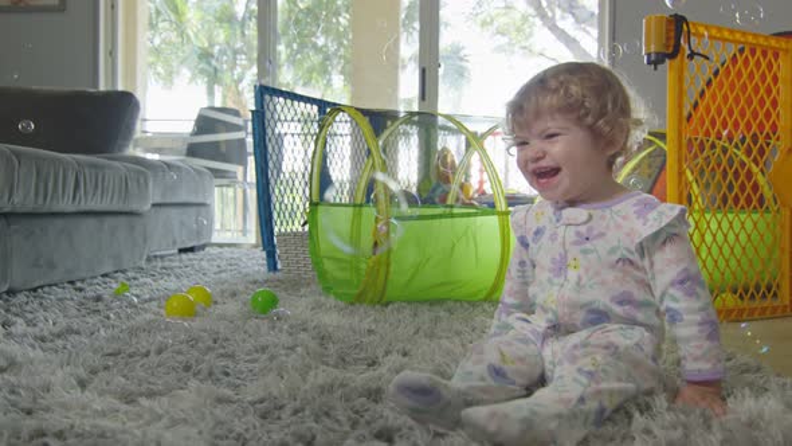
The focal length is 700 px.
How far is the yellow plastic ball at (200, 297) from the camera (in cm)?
159.7
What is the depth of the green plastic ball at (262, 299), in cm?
147.5
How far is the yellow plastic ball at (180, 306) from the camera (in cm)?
141.5
